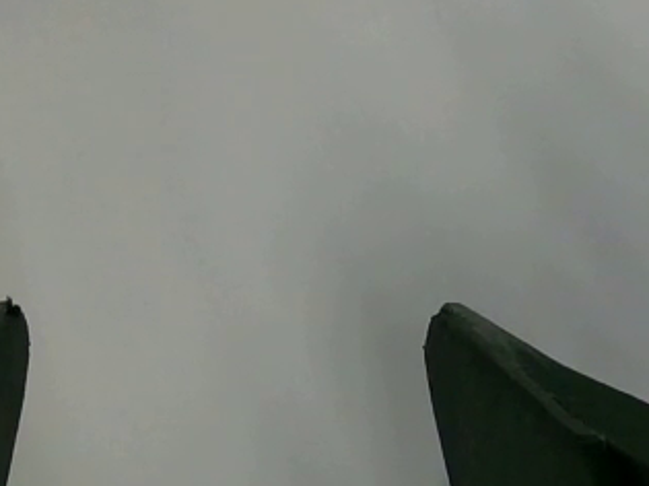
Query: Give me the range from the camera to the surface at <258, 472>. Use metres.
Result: Around 0.38 metres
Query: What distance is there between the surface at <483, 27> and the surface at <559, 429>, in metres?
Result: Around 0.30 metres
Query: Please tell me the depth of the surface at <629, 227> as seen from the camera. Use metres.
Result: Around 0.33 metres
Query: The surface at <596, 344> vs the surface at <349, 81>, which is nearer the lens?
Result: The surface at <596, 344>
